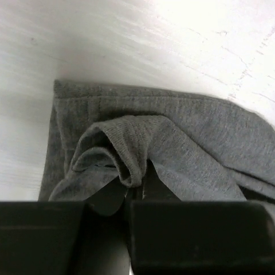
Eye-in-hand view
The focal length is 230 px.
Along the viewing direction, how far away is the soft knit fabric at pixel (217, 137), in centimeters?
13.0
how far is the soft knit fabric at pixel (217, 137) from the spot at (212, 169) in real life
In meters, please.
0.021
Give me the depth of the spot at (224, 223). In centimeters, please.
3.1
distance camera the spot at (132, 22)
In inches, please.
3.6
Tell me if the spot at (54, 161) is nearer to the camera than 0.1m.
no
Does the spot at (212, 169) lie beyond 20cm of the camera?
no
